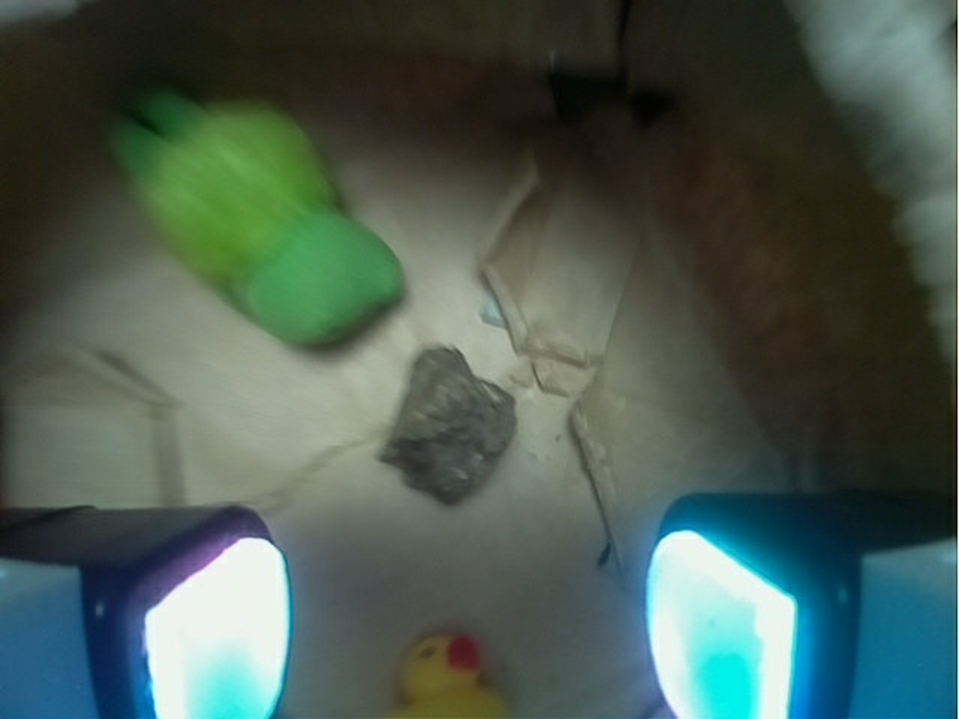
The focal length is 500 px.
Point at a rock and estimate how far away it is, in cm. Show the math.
Location: (447, 424)
Edge pixels: (418, 490), (476, 375)
Size in the image = sqrt((476 - 418)^2 + (490 - 375)^2) = 129 px
Actual size ≈ 3.6 cm
Depth = focal length * actual size / size in the image = 500 * 3.6 / 129 = 14.0 cm
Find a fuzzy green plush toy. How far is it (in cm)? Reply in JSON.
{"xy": [262, 225], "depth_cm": 10.9}
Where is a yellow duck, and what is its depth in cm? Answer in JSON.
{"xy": [445, 679], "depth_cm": 12.0}
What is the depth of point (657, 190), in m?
0.141
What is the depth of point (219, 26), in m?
0.103
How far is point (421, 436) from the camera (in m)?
0.130
